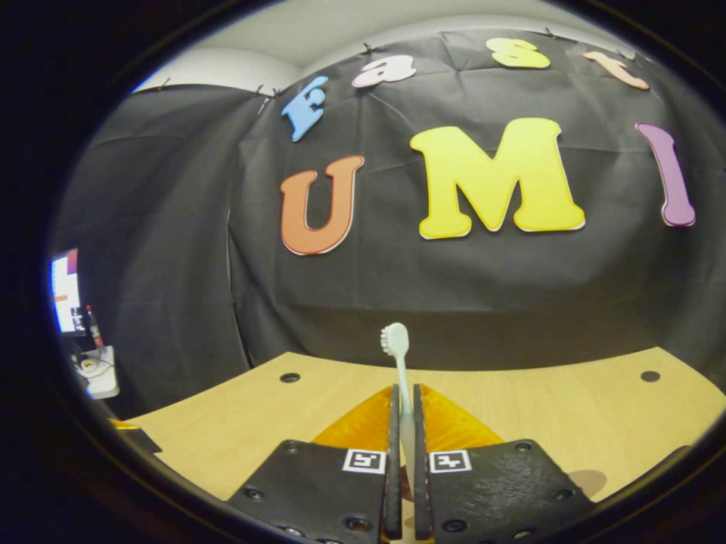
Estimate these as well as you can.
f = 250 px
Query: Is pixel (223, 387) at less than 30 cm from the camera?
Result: No
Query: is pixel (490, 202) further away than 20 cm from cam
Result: Yes
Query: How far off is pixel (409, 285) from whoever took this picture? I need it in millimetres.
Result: It's 546 mm away.
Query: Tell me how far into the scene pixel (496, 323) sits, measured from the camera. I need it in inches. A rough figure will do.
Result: It's about 18 in away.
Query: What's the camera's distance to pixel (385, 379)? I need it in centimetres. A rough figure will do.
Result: 54 cm.
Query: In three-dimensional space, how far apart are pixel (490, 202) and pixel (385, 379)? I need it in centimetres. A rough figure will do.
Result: It's about 53 cm.
